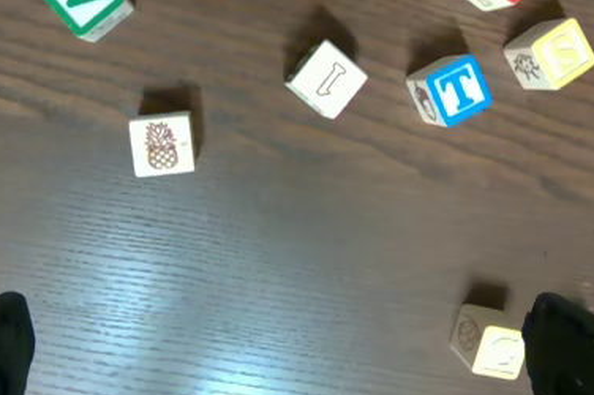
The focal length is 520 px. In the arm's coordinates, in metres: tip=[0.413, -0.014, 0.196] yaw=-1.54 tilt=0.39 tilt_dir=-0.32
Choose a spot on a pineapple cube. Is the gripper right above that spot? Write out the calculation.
Pineapple cube: at (161, 147)
Spot straight below the gripper: (222, 171)
Error right in the picture ~ -0.032 m
Error up in the picture ~ 0.017 m
Picture right, in the arm's axes = (cos(yaw), sin(yaw)) = (cos(-1.54), sin(-1.54)) = (0.031, -1.000)
Picture up, in the arm's axes = (-sin(yaw), cos(yaw)) = (1.000, 0.031)
Move = error right * picture right + error up * picture up = -0.032 * (0.031, -1.000) + 0.017 * (1.000, 0.031) = (0.016, 0.033) m
Target = tip + move = (0.413, -0.014) + (0.016, 0.033) = (0.429, 0.019) m
Distance to move = sqrt(0.016**2 + 0.033**2) = 0.037 m
Lined up (within 0.02 m)? 0.037 >= 0.02, so no
